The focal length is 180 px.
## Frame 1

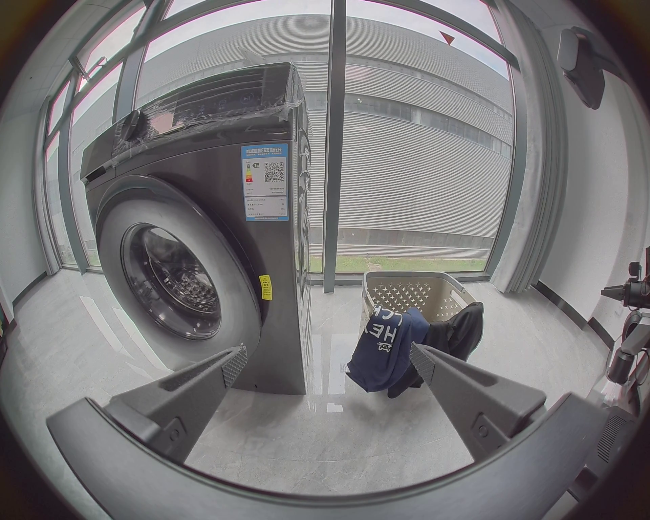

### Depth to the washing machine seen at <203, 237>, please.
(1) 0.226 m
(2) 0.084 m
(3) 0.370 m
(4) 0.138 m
1

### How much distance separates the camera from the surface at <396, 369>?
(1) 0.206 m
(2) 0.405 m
2

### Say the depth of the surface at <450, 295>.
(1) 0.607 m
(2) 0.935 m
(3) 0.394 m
1

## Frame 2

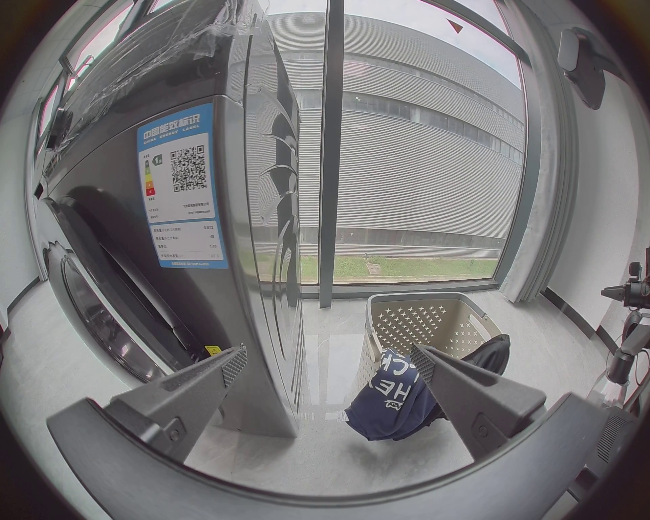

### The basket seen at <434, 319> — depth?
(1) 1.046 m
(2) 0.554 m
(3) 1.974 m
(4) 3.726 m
2

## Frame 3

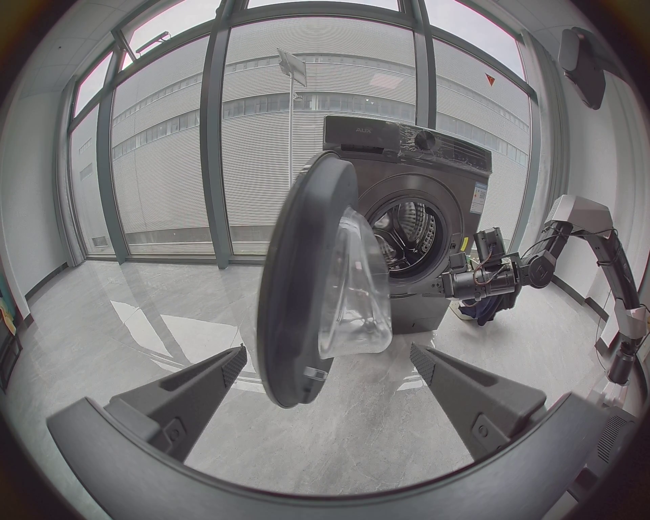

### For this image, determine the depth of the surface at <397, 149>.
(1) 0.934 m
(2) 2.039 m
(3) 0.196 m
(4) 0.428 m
4

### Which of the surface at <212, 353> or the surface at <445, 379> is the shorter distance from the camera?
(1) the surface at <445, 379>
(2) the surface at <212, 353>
1

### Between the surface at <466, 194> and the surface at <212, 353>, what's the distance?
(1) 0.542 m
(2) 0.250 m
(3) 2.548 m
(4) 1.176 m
4

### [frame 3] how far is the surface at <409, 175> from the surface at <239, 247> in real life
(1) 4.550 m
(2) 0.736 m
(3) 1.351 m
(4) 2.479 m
3

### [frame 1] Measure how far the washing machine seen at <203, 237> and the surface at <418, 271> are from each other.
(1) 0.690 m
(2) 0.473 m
1

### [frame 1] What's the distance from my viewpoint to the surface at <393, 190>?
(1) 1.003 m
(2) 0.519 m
1

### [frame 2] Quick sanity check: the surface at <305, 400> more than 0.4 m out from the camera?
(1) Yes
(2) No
1

